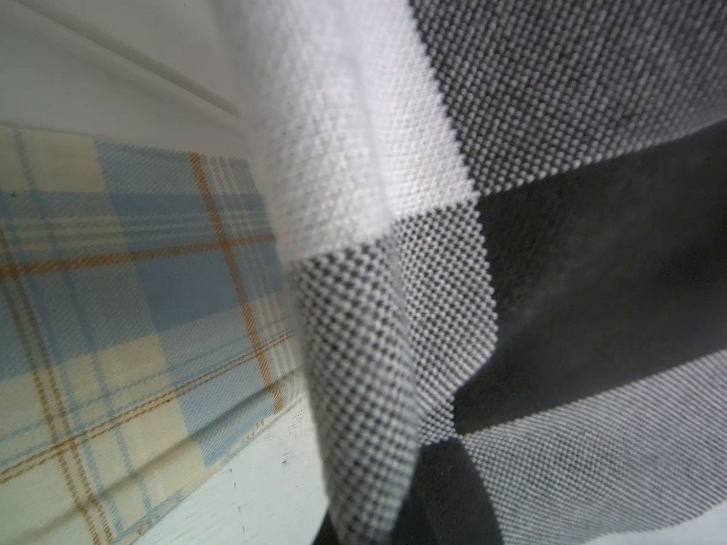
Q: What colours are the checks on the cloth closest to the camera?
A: The closest cloth has black, white and grey checks.
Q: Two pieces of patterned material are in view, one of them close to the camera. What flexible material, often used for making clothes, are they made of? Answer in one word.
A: Fabric
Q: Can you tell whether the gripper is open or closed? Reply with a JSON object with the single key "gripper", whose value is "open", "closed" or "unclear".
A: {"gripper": "unclear"}
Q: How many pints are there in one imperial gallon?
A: Eight pints
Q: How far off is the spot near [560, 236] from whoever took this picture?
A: 7.2 centimetres
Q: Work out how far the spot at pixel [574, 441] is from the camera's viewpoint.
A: 10.2 centimetres
